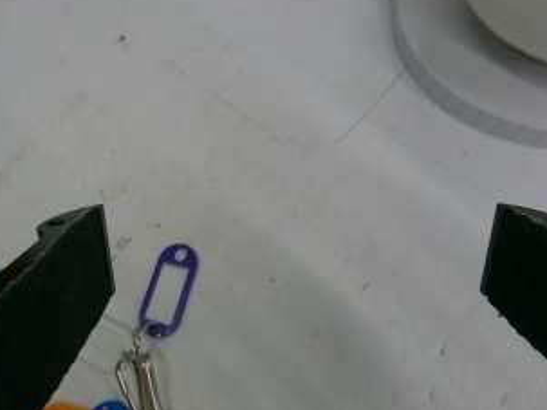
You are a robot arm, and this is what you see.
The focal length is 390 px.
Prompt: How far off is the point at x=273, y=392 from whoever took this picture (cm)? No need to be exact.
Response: Roughly 18 cm from the viewpoint.

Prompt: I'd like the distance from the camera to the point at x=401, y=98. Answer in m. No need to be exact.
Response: The point at x=401, y=98 sits about 0.22 m away.

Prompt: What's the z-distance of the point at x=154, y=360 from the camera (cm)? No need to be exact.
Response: Depth: 19 cm.

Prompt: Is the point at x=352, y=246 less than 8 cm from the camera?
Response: No

